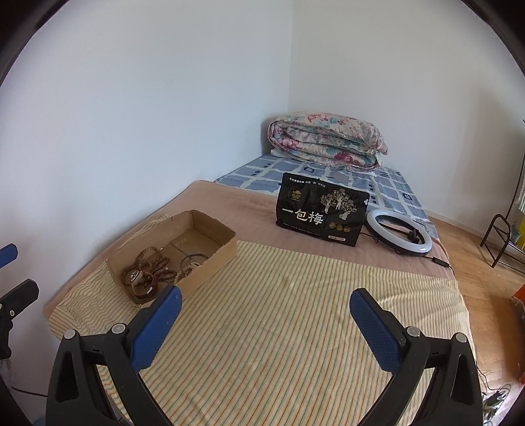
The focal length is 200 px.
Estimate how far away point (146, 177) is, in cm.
53.6
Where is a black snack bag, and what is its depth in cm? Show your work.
Pixel: (325, 210)
Endpoints: (313, 236), (327, 182)
Span in the image = sqrt((327 - 313)^2 + (236 - 182)^2) = 56 px
Real span: about 14.6 cm
Distance from the camera = focal length * real span / span in the image = 200 * 14.6 / 56 = 52.1 cm
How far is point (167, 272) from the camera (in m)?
0.387
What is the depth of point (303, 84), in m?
1.294
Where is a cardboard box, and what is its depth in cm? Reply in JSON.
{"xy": [188, 232], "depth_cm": 49.8}
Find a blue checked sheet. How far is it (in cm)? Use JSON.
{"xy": [387, 187], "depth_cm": 97.4}
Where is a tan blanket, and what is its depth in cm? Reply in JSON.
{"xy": [266, 345], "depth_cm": 28.4}
